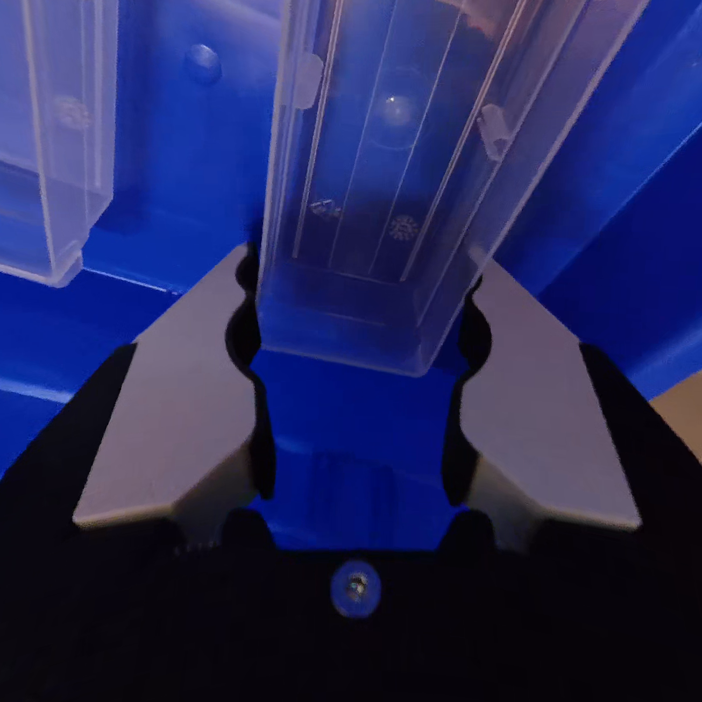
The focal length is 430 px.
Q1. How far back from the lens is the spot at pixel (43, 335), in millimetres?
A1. 149 millimetres.

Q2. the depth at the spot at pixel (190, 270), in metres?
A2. 0.164 metres.

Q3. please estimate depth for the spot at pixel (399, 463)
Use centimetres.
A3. 17.4 centimetres.

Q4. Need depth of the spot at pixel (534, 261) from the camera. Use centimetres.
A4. 14.9 centimetres.

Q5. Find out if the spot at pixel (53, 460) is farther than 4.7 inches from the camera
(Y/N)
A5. N.

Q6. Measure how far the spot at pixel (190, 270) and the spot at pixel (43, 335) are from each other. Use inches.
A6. 2.0 inches.

